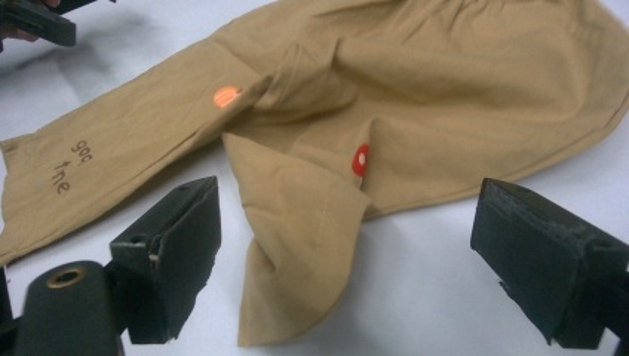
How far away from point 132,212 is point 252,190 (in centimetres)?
9.7

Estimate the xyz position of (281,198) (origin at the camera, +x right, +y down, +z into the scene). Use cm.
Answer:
(-1.7, 1.0, 16.9)

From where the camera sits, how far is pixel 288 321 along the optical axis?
140 mm

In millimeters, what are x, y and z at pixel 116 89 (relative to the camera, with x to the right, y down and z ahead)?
(-190, -86, 308)

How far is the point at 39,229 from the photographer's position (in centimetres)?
21.6

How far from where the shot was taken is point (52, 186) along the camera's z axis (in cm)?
23.9

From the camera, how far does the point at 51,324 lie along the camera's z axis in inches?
2.01

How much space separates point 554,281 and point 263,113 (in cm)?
18.1

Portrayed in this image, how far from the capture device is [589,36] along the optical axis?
22.8 centimetres

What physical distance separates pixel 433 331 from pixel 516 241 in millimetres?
84

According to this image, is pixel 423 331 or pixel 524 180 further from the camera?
pixel 524 180

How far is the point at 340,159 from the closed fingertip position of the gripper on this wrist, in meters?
0.074

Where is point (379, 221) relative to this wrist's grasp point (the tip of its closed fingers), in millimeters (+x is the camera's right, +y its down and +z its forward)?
(28, 16, 68)

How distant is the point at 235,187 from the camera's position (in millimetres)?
212

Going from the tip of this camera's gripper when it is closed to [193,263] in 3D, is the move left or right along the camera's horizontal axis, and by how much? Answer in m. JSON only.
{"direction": "left", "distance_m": 0.038}

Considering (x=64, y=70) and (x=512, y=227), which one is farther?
(x=64, y=70)

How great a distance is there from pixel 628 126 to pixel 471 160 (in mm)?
105

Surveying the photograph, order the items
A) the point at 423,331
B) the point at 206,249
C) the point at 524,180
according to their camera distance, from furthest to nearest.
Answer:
the point at 524,180
the point at 423,331
the point at 206,249

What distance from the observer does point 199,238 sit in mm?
81

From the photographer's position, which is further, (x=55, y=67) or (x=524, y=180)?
(x=55, y=67)

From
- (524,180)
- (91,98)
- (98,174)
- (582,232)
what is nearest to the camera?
(582,232)

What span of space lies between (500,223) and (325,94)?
0.500 feet

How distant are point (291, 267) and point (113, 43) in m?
0.373

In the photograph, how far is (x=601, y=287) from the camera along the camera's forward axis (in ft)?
0.205

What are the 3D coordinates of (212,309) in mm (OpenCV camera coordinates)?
(-52, 67, 166)

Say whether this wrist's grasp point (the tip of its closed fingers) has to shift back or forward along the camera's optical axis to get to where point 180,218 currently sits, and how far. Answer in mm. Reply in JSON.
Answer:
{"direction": "back", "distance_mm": 39}

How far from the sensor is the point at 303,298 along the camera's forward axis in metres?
0.139
